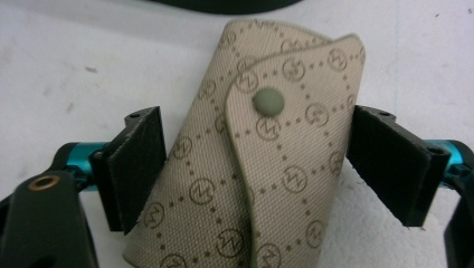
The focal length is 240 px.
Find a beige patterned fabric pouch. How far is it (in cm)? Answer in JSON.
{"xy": [236, 212], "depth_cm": 7.2}
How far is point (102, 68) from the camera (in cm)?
11.8
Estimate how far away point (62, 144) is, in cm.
10.5
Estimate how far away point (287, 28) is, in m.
0.096
